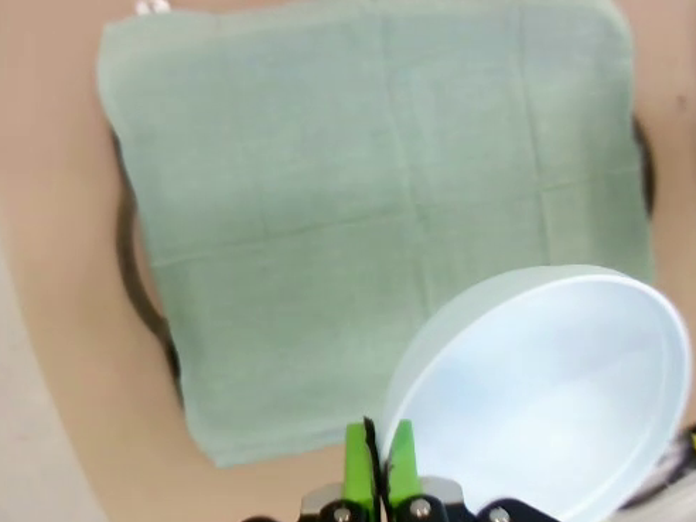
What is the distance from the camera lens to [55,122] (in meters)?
0.32

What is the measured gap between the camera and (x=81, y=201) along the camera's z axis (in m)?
0.33

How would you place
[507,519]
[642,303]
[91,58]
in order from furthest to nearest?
[91,58], [642,303], [507,519]

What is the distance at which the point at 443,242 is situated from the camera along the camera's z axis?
35.9 cm

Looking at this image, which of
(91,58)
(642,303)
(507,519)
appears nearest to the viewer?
(507,519)

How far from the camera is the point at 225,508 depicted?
41.8cm

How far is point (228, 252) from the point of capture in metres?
0.36

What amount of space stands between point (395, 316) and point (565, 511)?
20.7cm

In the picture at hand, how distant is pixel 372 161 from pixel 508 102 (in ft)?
0.35

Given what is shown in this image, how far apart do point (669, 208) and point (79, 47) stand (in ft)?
1.65

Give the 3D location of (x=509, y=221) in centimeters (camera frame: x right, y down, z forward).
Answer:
(11.8, -2.9, 36.2)

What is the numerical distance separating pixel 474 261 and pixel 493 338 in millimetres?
214

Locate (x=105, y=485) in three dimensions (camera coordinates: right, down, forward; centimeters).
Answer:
(-21.0, 19.5, 38.1)

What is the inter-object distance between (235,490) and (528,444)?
32.3 cm

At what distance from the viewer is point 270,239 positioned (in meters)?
0.36

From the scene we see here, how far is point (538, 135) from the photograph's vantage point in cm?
35.1

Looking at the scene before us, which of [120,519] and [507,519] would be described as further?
[120,519]

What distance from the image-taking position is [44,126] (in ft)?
1.02

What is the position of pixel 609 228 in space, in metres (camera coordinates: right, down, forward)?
(0.214, -0.027, 0.385)

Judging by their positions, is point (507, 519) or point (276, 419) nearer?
point (507, 519)

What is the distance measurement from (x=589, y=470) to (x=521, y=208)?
0.728 ft

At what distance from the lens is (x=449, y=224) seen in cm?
35.7
